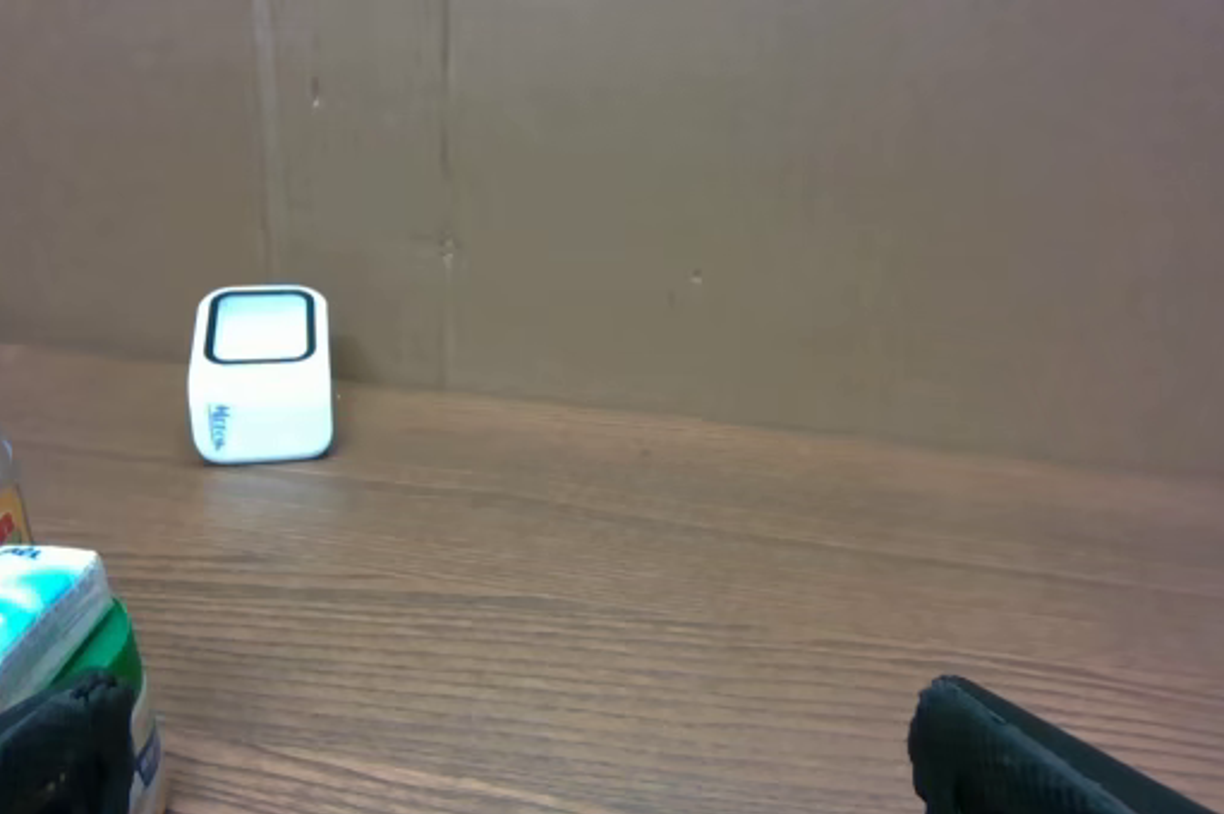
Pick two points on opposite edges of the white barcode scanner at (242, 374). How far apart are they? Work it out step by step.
True size ≈ 8.8 cm
Endpoints: (190, 374), (329, 374)
Apparent size = 329 - 190 = 139 px
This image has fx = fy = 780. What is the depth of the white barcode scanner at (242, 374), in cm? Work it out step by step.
Depth = focal length × true size / apparent size = 780 × 8.8 / 139 = 49.4 cm
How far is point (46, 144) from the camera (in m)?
0.628
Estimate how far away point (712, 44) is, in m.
0.512
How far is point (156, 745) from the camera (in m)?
0.271
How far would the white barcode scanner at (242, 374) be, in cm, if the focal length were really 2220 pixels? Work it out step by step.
Depth = focal length × true size / apparent size = 2220 × 8.8 / 139 = 140.5 cm
